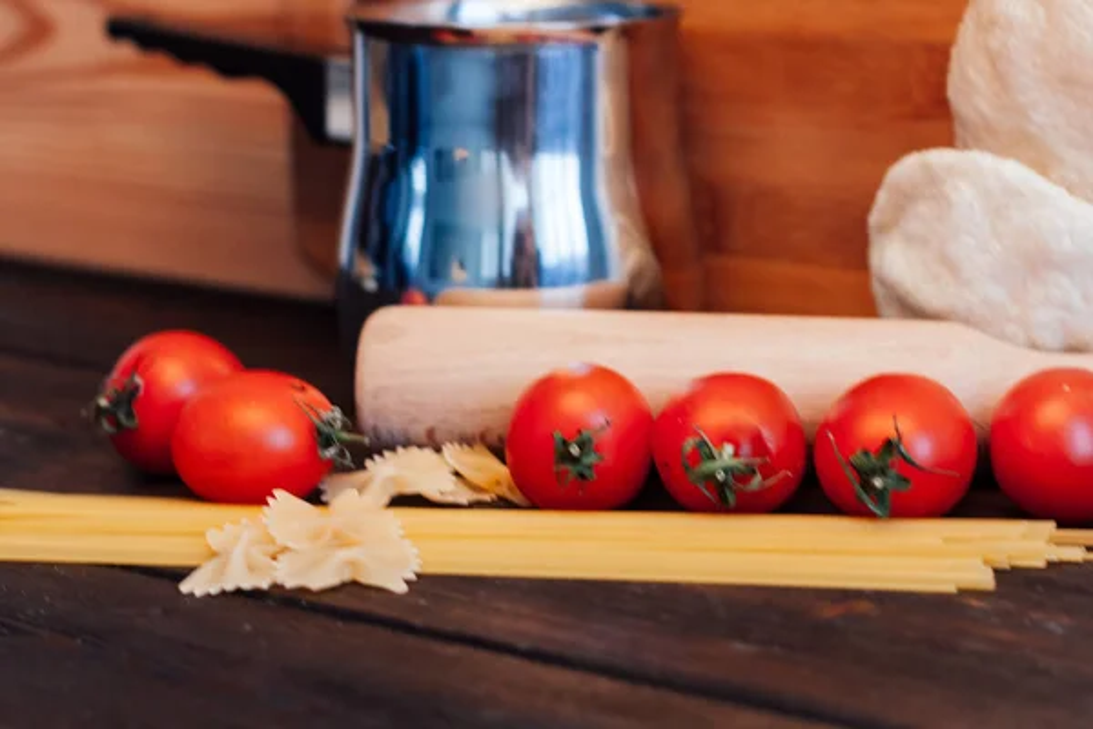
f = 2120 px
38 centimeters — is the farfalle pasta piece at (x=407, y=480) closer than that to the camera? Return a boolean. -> False
